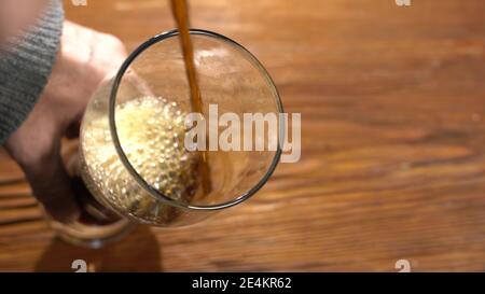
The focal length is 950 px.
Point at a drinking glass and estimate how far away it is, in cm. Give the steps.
Location: (163, 158)
Opposite edges: (70, 240), (251, 55)
Span in pixels = sqrt((251 - 70)**2 + (240 - 55)**2) = 259 px
True span ~ 11.1 cm
Depth = focal length * true span / span in pixels = 950 * 11.1 / 259 = 40.7 cm
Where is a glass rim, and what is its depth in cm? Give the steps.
Location: (128, 163)
Opposite edges: (130, 55), (253, 193)
Span in pixels = sqrt((253 - 130)**2 + (193 - 55)**2) = 185 px
True span ~ 7.3 cm
Depth = focal length * true span / span in pixels = 950 * 7.3 / 185 = 37.5 cm
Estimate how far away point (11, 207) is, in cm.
47.6
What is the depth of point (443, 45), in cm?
54.3
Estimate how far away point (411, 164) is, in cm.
51.3
